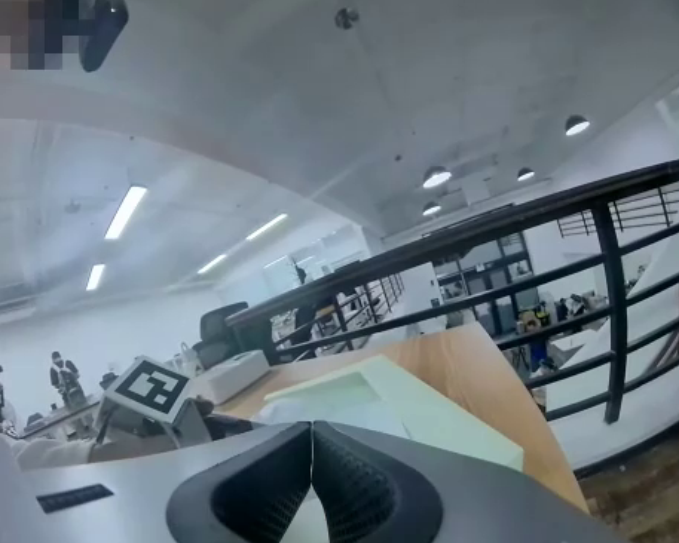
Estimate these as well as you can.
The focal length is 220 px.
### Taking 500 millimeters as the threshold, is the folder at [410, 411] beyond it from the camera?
no

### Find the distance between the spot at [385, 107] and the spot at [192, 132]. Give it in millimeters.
2793

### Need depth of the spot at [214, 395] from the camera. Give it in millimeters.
517

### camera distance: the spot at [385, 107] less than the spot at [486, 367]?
no

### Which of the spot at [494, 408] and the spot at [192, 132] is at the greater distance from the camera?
spot at [192, 132]

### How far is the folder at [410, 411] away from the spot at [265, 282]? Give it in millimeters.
5396

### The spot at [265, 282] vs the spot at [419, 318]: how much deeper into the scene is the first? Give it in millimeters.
4534

